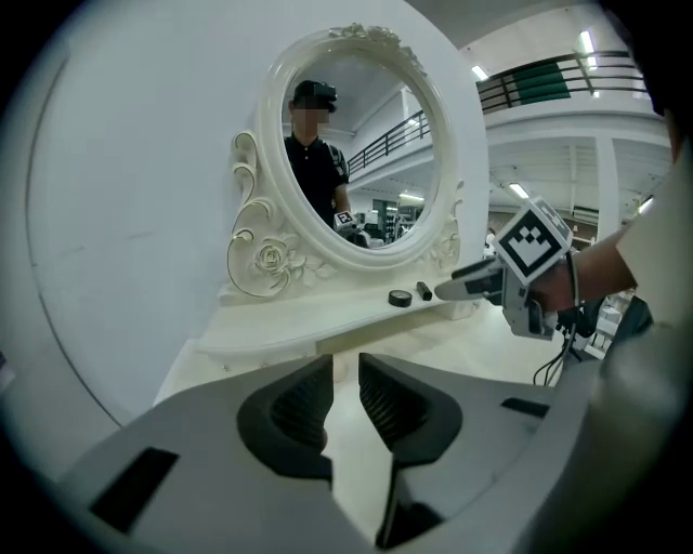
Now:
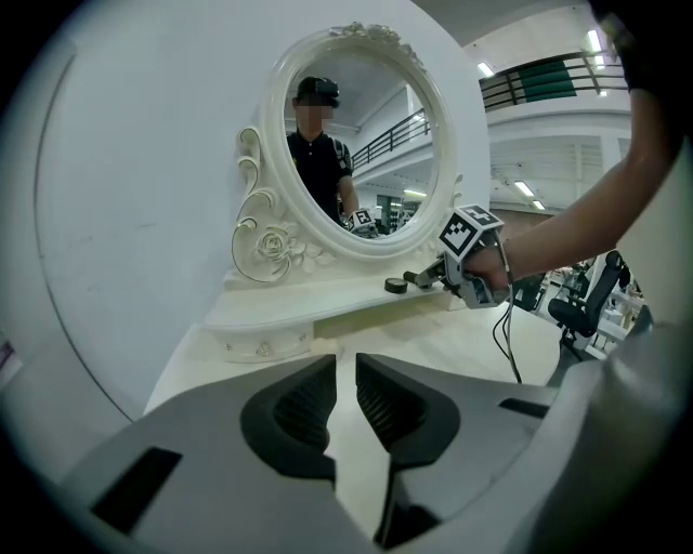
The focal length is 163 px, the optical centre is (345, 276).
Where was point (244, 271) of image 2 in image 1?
[240, 285]
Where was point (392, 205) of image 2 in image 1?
[388, 209]
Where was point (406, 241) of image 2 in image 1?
[409, 251]
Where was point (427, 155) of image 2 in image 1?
[423, 159]
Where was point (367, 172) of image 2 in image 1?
[363, 177]
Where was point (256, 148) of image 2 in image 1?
[251, 155]
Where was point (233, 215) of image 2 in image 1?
[228, 227]
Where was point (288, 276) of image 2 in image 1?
[287, 290]
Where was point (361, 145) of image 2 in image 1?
[356, 150]
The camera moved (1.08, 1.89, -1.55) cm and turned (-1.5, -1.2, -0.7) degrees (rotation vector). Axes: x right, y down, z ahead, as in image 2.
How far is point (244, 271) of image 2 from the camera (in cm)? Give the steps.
Same point in image 1: (240, 285)
Lens distortion: too large to triangulate
Depth ≈ 30.0 cm
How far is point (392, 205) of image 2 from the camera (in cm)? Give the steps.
Same point in image 1: (388, 209)
Lens distortion: small
With the camera's turn undone = (388, 209) rotated by (1.5, 1.2, 0.7) degrees = (393, 204)
Disparity in x = 393 − 392 = 1 px, too small to triangulate
Depth ≈ 427.0 cm
